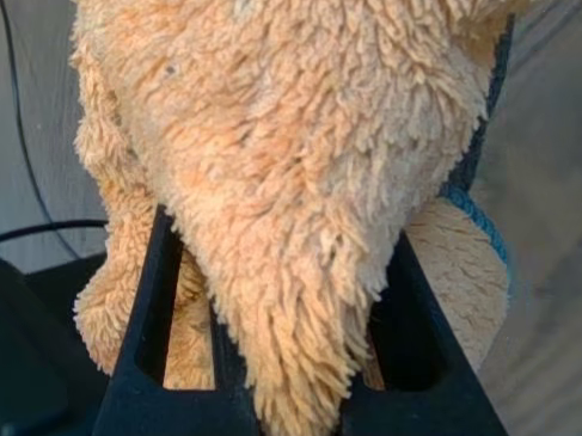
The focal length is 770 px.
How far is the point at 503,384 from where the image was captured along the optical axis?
1.077ft

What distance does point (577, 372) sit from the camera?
11.62 inches

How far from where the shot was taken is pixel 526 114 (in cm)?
26.8

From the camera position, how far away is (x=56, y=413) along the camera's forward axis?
0.942ft

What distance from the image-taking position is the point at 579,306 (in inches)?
11.15

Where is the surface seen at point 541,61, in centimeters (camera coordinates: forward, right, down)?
(25.5, 7.9, -5.0)

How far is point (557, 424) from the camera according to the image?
12.39 inches

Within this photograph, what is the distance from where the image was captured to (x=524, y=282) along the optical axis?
0.298m

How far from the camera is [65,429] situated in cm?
28.7

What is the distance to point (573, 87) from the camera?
25.1 centimetres
